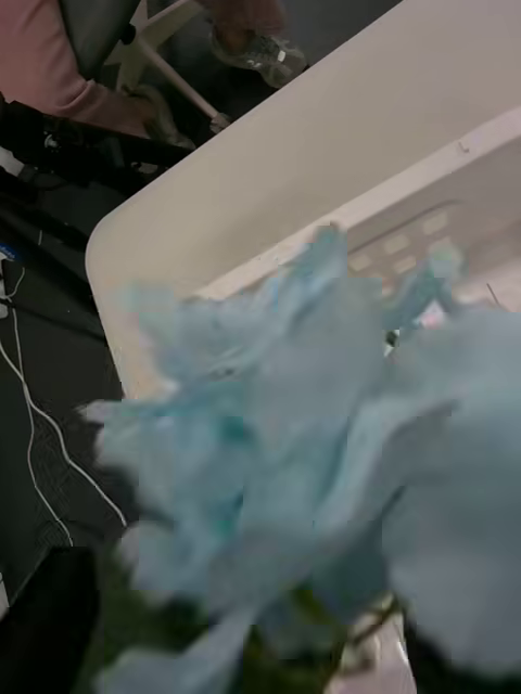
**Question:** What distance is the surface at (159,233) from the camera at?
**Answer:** 43.0 cm

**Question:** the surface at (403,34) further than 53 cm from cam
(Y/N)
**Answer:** N

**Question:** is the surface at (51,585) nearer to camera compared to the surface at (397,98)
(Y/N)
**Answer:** Y

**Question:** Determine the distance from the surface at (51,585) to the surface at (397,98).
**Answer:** 38.4 cm

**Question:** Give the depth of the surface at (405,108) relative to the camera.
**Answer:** 33.4 cm

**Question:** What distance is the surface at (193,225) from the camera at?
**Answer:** 41.3 cm

